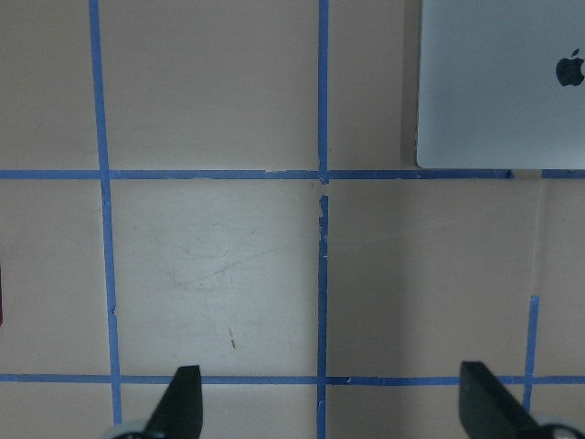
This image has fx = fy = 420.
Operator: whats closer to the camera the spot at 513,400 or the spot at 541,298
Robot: The spot at 513,400
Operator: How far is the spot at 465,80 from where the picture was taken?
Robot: 17.5 inches
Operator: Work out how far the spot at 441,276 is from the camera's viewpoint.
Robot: 18.9 inches
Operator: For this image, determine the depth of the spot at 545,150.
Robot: 17.9 inches
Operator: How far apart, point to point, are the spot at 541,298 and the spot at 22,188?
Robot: 23.5 inches
